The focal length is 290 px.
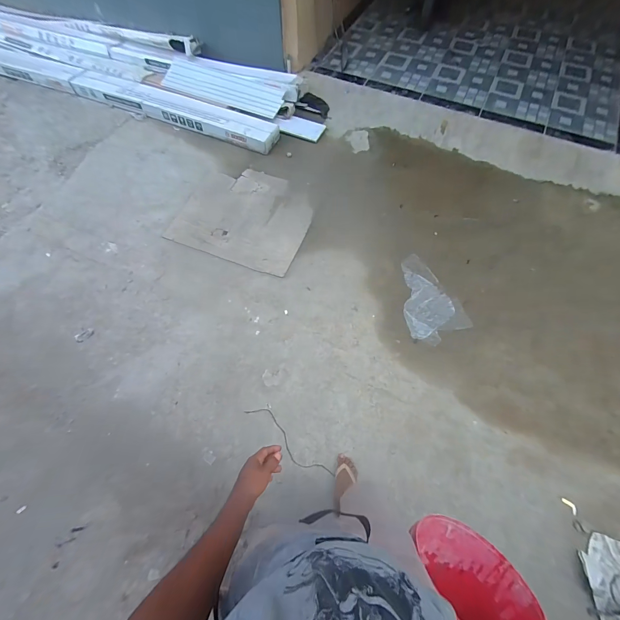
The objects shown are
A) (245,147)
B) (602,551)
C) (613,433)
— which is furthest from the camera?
(245,147)

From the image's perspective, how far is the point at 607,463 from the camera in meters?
1.413

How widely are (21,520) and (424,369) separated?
1853 millimetres

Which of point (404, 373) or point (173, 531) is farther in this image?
point (404, 373)

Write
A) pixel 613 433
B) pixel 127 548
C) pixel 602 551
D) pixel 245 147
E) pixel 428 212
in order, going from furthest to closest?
pixel 245 147, pixel 428 212, pixel 613 433, pixel 602 551, pixel 127 548

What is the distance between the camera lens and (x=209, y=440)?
1378mm

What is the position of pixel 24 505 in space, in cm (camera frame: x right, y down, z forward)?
(-109.8, 75.2, 111.3)

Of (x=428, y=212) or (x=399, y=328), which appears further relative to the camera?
(x=428, y=212)

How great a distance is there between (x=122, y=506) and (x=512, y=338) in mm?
2097

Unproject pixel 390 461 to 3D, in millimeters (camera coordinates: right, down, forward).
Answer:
(373, 705, 1349)

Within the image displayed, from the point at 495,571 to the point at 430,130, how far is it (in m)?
2.651

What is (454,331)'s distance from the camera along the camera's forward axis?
1.651m

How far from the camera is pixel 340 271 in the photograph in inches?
71.01

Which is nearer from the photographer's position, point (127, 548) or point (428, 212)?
point (127, 548)

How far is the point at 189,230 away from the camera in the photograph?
1.986m

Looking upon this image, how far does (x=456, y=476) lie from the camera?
4.404 feet

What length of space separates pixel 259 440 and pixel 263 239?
123.4 cm

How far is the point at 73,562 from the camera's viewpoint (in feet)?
3.433

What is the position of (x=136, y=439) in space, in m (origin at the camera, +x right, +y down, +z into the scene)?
(-0.819, 0.611, 1.366)

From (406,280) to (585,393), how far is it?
3.532 feet

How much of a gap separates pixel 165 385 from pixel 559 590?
6.318 feet

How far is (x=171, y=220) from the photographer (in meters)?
2.011

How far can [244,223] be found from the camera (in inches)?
79.85
